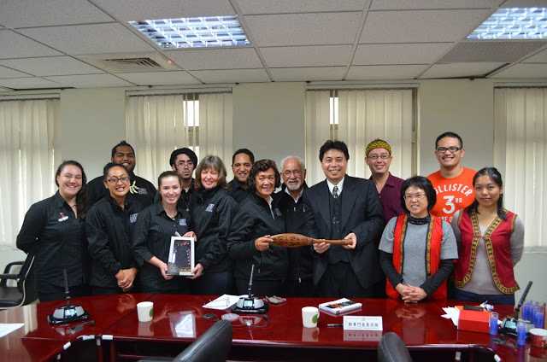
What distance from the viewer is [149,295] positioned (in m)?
2.52

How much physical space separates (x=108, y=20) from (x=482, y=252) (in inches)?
123

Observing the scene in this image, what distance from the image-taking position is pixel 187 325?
1963mm

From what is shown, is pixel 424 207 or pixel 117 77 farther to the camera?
pixel 117 77

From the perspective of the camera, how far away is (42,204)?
2.81m

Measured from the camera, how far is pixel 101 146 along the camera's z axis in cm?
509

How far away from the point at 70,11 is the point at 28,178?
3564mm

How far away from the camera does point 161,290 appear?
269 cm

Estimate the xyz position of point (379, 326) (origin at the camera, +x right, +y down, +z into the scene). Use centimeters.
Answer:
(55, 76, 188)

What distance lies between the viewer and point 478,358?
1.76 meters

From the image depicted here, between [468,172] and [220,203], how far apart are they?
2058 mm

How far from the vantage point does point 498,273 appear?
233cm

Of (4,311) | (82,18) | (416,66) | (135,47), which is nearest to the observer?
(4,311)

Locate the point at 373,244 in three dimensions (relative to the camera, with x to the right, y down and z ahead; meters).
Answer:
(0.73, 0.46, 2.63)

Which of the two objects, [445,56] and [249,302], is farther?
[445,56]

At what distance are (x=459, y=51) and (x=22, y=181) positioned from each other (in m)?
5.88

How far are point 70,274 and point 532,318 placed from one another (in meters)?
3.06

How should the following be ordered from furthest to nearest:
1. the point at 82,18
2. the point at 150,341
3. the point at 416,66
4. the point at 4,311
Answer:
the point at 416,66 → the point at 82,18 → the point at 4,311 → the point at 150,341

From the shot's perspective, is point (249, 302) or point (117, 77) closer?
point (249, 302)

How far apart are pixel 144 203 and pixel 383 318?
7.34 feet

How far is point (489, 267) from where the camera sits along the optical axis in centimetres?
234

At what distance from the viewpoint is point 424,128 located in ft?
15.5

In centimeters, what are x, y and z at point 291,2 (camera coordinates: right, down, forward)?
(12, -123, 248)
